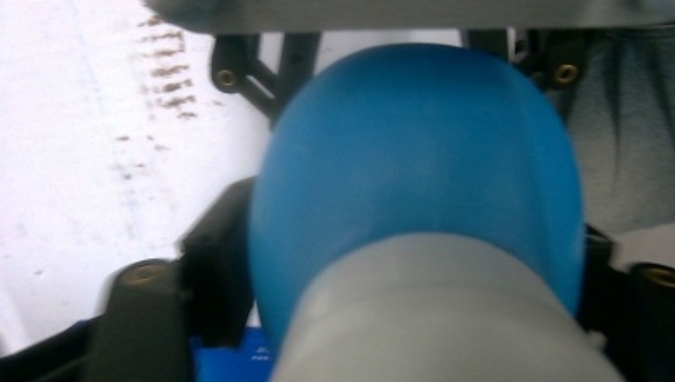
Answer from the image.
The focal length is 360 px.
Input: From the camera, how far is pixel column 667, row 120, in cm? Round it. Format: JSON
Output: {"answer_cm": 32}
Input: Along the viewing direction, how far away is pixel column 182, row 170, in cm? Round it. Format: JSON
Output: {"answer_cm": 29}
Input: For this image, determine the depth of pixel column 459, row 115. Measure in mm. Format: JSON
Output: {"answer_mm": 81}
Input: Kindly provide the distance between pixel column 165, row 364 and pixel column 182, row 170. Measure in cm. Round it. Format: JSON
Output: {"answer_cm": 25}
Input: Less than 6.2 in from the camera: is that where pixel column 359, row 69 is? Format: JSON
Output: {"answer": true}
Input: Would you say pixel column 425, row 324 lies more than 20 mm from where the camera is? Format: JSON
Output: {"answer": true}
